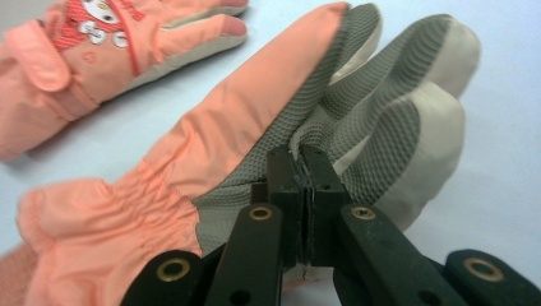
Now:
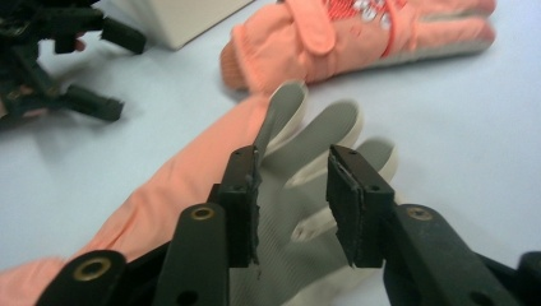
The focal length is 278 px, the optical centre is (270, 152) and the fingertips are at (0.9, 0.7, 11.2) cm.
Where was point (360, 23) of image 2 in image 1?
[91, 48]
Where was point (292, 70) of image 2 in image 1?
[35, 116]
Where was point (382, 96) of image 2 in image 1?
[156, 112]
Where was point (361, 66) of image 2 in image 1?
[122, 89]
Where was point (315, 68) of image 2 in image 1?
[64, 106]
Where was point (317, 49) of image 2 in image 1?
[49, 87]
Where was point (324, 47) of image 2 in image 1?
[59, 83]
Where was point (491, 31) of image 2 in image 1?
[235, 24]
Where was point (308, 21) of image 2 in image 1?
[31, 58]
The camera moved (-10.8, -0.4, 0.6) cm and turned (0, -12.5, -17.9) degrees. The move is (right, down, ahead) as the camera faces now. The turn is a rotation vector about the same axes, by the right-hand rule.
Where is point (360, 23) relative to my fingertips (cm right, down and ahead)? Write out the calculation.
In image 1: (91, 48)
Lens distortion: small
Corrected for the turn = (91, 48) rotated by (0, 12.5, 17.9) degrees = (202, 21)
Shift in x = 202 - 360 = -158 px
Pixels from centre = 202 - 270 = -68 px
Depth = (focal length · move right - pixels from centre · move ahead) / shift = (278 · (-10.8) - (-68) · 0.6) / (-158) = (-3002.4 - (-40.8)) / (-158) = -2961.6 / (-158) = 18.7 cm
Right of the camera = (x - centre x) · depth / focal length = (360 - 270) · 18.7 / 278 = 6.1 cm
Down from the camera = (y - centre y) · depth / focal length = (23 - 152) · 18.7 / 278 = -8.7 cm
Offset = (right, down, depth) - fingertips = (6.1, -8.7, 18.7) - (0.9, 0.7, 11.2) = (5.2, -9.4, 7.5) cm
Between the fingers? no
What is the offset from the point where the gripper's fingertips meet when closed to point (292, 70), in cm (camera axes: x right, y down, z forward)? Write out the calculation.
In image 1: (35, 116)
Lens distortion: small
Corrected for the turn = (35, 116) rotated by (0, 12.5, 17.9) degrees = (142, 68)
Shift in x = 142 - 292 = -150 px
Pixels from centre = 142 - 270 = -128 px
Depth = (focal length · move right - pixels from centre · move ahead) / shift = (278 · (-10.8) - (-128) · 0.6) / (-150) = (-3002.4 - (-76.8)) / (-150) = -2925.6 / (-150) = 19.5 cm
Right of the camera = (x - centre x) · depth / focal length = (292 - 270) · 19.5 / 278 = 1.5 cm
Down from the camera = (y - centre y) · depth / focal length = (70 - 152) · 19.5 / 278 = -5.8 cm
Offset = (right, down, depth) - fingertips = (1.5, -5.8, 19.5) - (0.9, 0.7, 11.2) = (0.6, -6.5, 8.3) cm
Between the fingers? no
